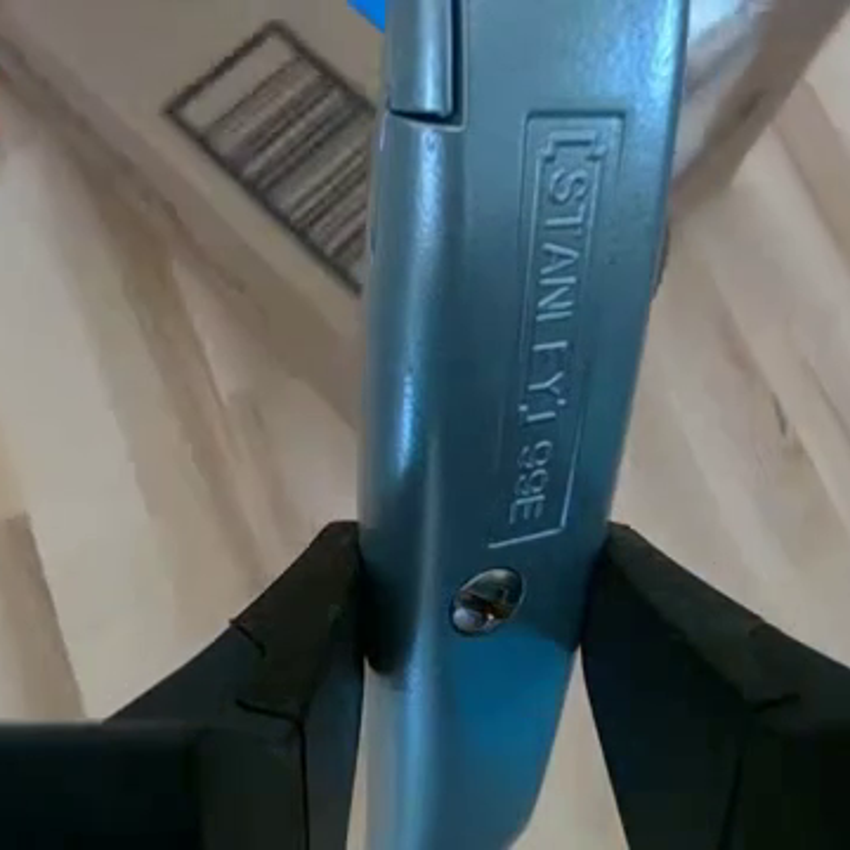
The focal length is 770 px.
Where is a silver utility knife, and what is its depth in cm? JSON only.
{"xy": [527, 133], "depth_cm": 7.0}
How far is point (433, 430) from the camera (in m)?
0.08
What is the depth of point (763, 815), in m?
0.06
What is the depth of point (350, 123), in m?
0.19
